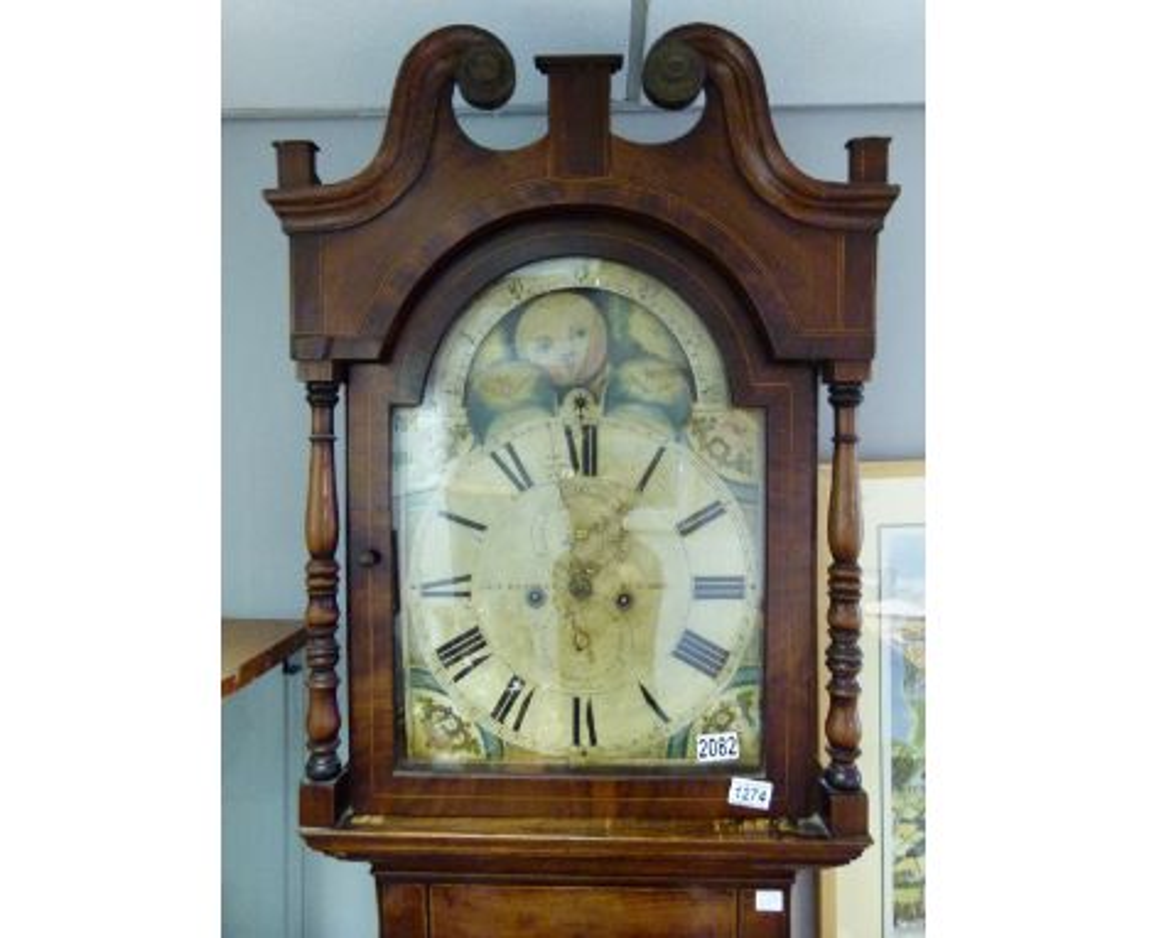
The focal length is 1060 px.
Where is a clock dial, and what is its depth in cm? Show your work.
Position in the image: (578, 529)
Endpoints: (568, 259), (588, 764)
Span in pixels = sqrt((588 - 568)**2 + (764 - 259)**2) = 505 px
True span ~ 48.3 cm
Distance = focal length * true span / span in pixels = 1060 * 48.3 / 505 = 101.4 cm
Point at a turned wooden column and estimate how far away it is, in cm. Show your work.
Position in the image: (845, 593)
Endpoints: (840, 789), (845, 381)
Span in pixels = sqrt((845 - 840)**2 + (789 - 381)**2) = 408 px
True span ~ 37.5 cm
Distance = focal length * true span / span in pixels = 1060 * 37.5 / 408 = 97.4 cm
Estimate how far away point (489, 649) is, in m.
1.012
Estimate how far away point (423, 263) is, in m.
0.980
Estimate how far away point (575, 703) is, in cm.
100.7
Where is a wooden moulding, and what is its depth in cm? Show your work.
Position in the image: (583, 850)
Endpoints: (308, 841), (858, 855)
Span in pixels = sqrt((858 - 308)**2 + (855 - 841)**2) = 550 px
True span ~ 50.2 cm
Distance = focal length * true span / span in pixels = 1060 * 50.2 / 550 = 96.7 cm
